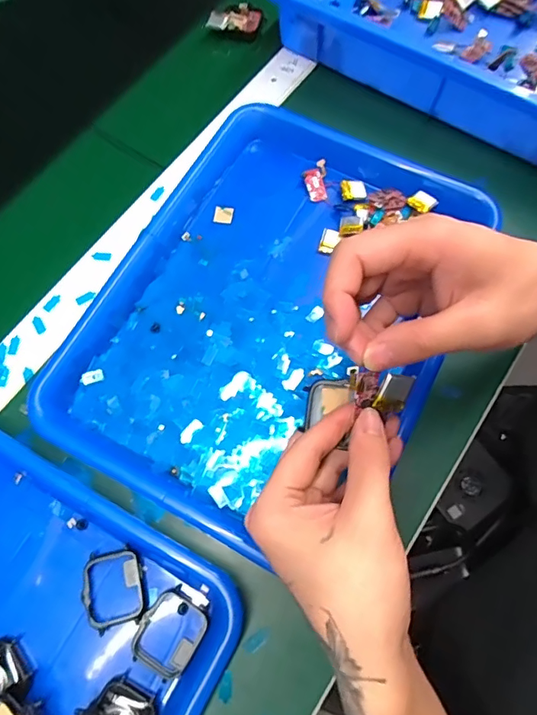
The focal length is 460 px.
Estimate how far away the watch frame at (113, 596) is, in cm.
30.1
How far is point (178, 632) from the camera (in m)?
0.287
